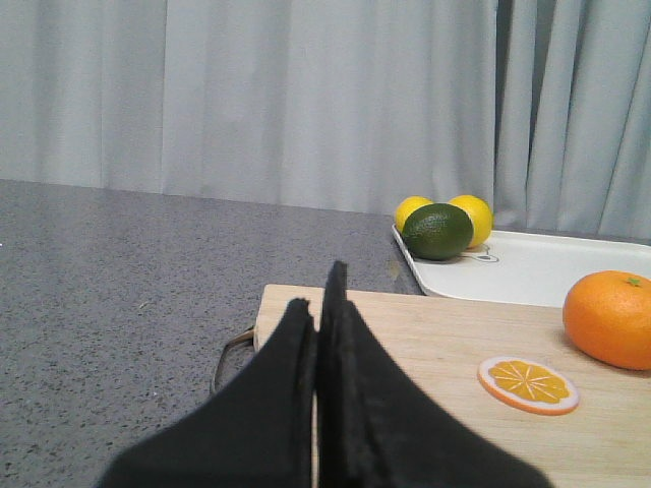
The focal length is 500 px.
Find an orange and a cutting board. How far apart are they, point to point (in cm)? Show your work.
Orange: pixel (606, 307), depth ≈ 34.0 cm
Cutting board: pixel (595, 446), depth ≈ 25.9 cm
Offset in the image plane ≈ 7.7 cm
Depth offset = 34.0 - 25.9 = 8.1 cm
Distance = √(offset in the image plane² + depth offset²) = √(7.7² + 8.1²) = 11.2 cm
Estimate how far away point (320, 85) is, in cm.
74.2
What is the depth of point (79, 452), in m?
0.239
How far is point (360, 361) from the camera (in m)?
0.088
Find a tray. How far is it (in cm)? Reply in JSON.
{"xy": [523, 268], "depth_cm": 58.6}
